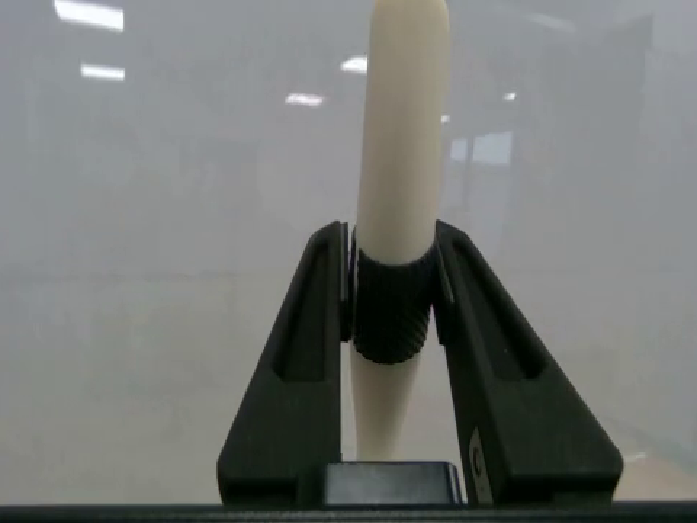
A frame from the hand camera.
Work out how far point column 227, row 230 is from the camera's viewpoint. 407 millimeters.
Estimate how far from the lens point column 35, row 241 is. 364 millimeters.
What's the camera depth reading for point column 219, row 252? 407 millimeters.
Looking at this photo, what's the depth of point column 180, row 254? 398 millimeters.
